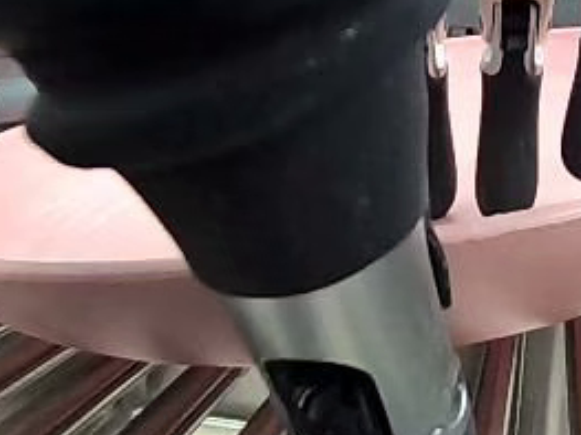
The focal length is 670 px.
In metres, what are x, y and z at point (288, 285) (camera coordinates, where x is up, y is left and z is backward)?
(-0.007, 0.000, -0.067)

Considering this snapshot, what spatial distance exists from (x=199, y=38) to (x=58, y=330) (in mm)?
76

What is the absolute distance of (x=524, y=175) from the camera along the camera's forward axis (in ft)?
0.513

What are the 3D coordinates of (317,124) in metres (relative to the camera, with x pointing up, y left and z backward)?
(0.008, -0.002, -0.057)

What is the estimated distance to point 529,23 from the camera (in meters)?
0.126

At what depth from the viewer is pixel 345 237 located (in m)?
0.064

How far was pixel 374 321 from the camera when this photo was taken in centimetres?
7.0

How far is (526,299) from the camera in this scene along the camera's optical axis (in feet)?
0.295

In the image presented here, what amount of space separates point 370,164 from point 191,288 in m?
0.038

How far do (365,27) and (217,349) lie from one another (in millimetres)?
62

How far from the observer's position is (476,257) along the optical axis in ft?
0.269

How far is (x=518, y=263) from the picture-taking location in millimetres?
84

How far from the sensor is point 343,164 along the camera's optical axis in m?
0.060

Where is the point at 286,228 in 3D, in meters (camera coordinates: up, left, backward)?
(-0.001, 0.000, -0.063)

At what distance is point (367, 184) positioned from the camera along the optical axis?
6.2 centimetres
